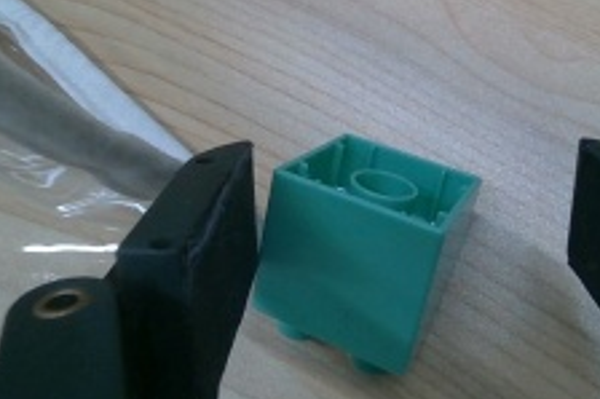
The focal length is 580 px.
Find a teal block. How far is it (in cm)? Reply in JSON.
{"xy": [370, 204], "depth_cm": 8.0}
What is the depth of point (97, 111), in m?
0.15
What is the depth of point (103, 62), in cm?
16.0
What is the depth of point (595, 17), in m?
0.14
